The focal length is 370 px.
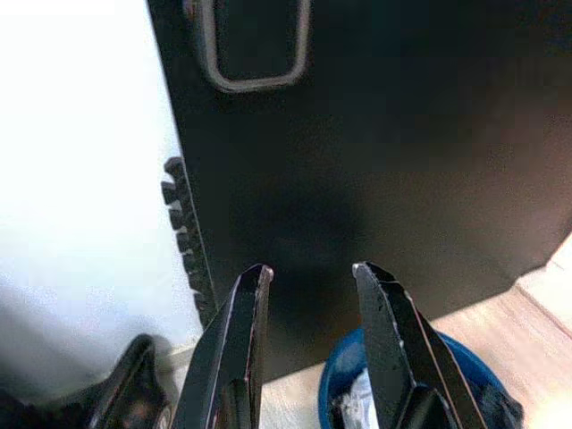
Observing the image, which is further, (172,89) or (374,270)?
(172,89)

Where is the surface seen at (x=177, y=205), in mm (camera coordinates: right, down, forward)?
(-173, -14, 578)

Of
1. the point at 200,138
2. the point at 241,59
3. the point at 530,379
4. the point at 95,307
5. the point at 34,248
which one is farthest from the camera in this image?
the point at 530,379

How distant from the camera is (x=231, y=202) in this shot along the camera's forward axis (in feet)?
1.468

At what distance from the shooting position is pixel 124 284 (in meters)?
0.665

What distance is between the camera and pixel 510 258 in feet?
3.072

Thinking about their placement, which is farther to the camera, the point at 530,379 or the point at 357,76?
the point at 530,379

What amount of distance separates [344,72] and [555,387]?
3.075 ft

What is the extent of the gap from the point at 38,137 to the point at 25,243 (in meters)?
0.181

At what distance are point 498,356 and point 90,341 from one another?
3.116 feet

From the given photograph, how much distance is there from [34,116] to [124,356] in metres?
0.434

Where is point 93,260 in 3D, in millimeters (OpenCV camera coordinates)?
(-318, 77, 602)

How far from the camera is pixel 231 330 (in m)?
0.078

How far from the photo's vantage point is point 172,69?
32.0 cm

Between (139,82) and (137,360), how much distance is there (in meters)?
0.487

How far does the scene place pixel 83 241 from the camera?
0.572 metres

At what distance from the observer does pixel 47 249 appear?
0.559m

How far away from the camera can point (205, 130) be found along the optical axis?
1.212 ft

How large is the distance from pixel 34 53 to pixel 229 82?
0.849ft

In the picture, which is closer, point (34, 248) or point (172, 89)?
point (172, 89)

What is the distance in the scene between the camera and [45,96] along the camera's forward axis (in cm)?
42.5

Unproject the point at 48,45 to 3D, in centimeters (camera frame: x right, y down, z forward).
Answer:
(-25.6, -18.1, 39.3)

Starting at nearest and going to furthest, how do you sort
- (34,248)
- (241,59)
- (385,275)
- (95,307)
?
(385,275) < (241,59) < (34,248) < (95,307)
